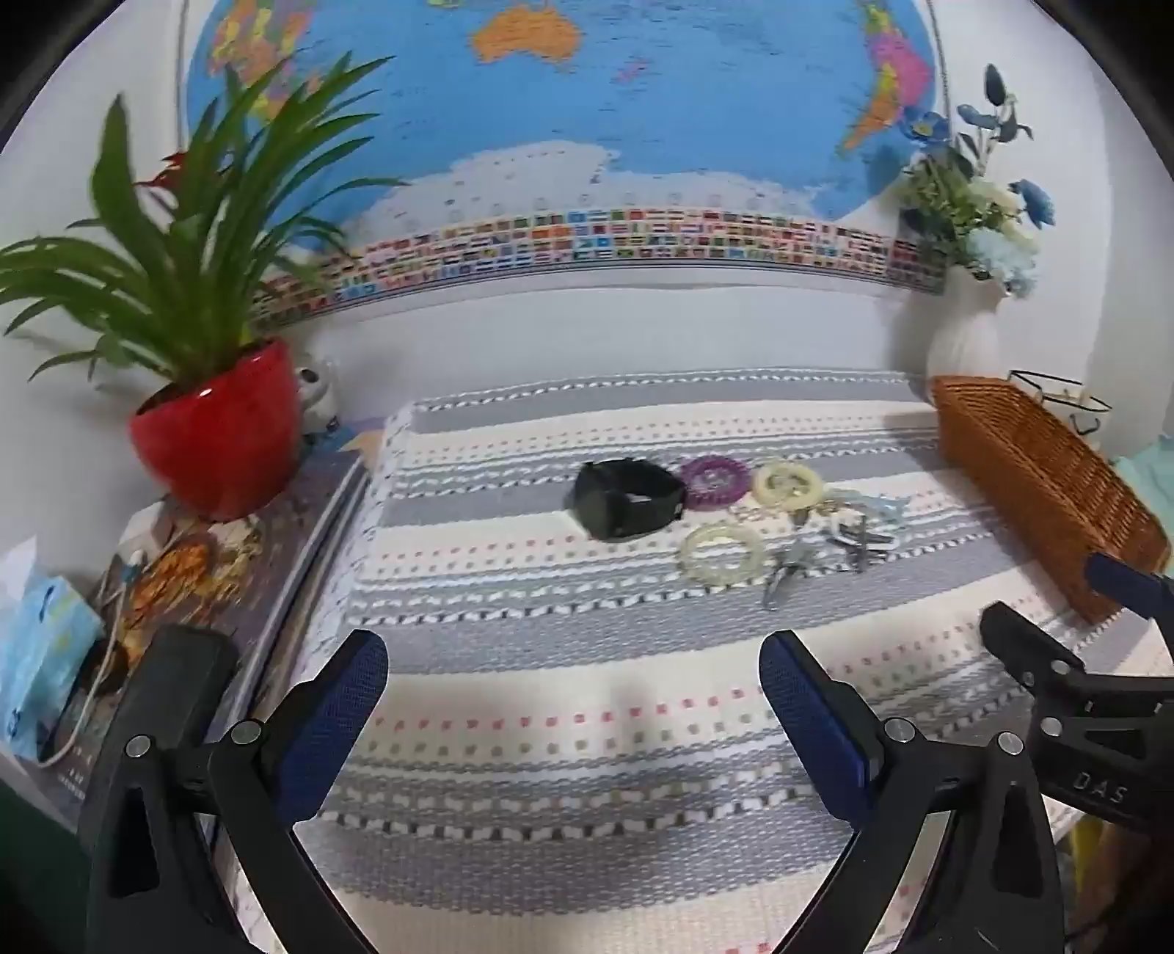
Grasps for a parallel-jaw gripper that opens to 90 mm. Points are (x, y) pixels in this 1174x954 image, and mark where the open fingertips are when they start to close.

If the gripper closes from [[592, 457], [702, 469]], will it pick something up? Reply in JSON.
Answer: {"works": false, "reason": "misses"}

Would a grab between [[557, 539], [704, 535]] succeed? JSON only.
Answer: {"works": false, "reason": "slips"}

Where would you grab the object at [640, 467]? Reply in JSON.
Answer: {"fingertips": [[563, 500], [697, 498]]}

